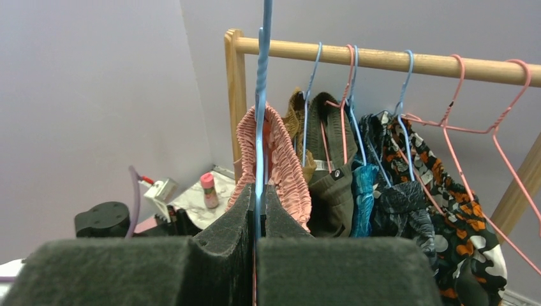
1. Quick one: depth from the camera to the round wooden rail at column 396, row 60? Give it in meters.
That's 0.415m.
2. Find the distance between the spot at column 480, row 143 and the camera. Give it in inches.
Close to 21.2in.
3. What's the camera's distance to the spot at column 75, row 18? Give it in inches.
Close to 24.4in.
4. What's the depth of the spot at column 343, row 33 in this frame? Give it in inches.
Around 23.8in.
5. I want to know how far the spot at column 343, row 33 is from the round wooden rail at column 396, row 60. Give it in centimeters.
I'd say 22.9cm.
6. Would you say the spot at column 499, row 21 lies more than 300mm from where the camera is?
yes
